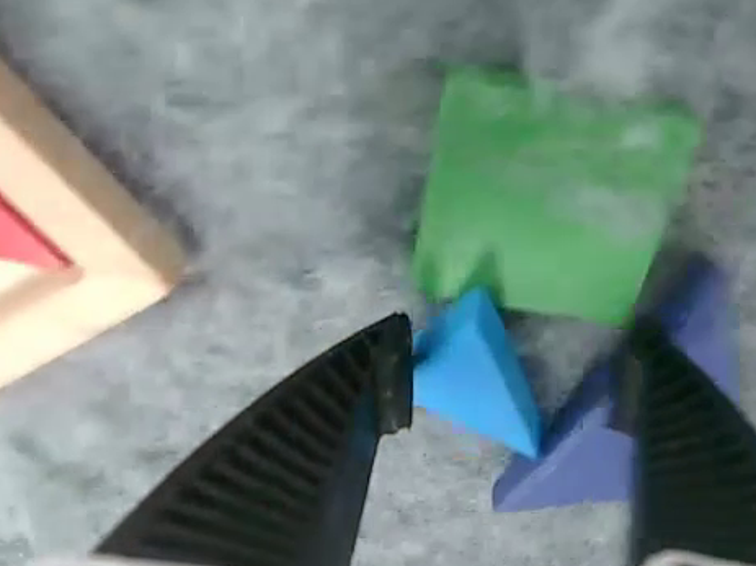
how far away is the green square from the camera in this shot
113 mm
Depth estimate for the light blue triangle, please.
123 mm
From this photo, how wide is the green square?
38 mm
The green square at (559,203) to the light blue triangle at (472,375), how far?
33 mm
